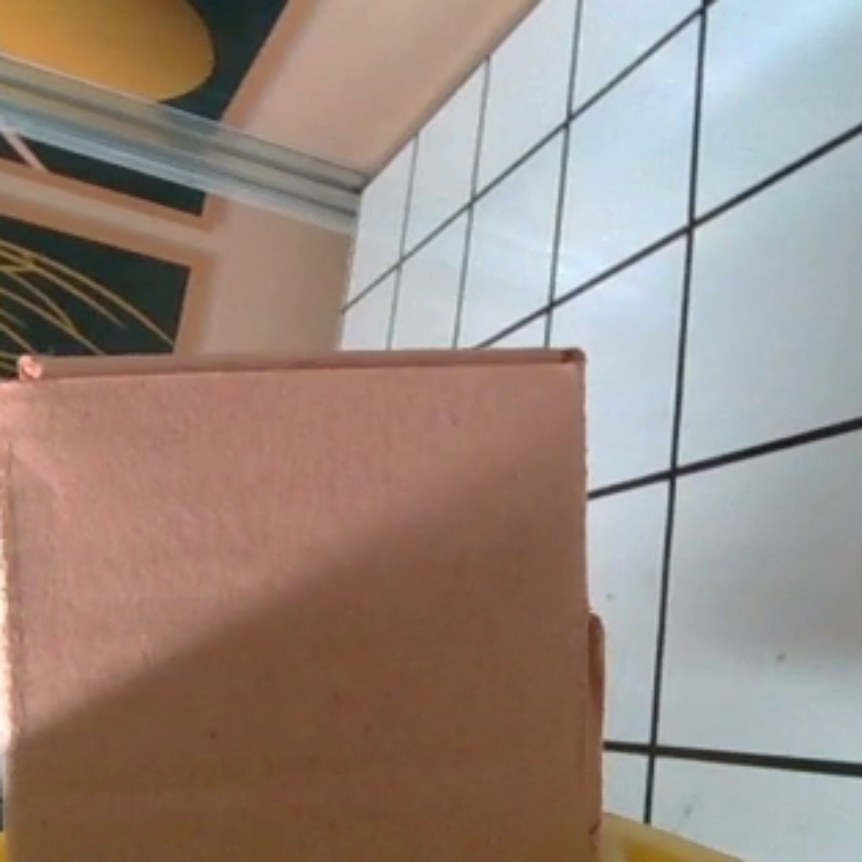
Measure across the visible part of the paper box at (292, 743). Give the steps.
Real span ≈ 4.1 cm
Opposite edges: (3, 752), (596, 735)
Span in pixels = √((596 - 3)² + (752 - 735)²) = 593 px
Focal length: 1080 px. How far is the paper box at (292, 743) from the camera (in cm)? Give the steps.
Distance = focal length × real span / span in pixels = 1080 × 4.1 / 593 = 7.5 cm
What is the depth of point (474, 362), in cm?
7.3
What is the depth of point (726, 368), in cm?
38.2
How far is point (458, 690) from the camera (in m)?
0.075
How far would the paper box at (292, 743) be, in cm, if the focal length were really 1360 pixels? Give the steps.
Distance = focal length × real span / span in pixels = 1360 × 4.1 / 593 = 9.4 cm
